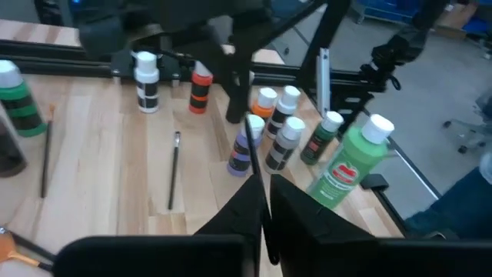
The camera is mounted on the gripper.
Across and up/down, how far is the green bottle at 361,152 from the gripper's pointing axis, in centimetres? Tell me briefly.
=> It's 11.9 cm right and 5.4 cm down.
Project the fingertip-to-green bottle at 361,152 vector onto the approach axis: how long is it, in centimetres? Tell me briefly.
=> 16.6 cm or so.
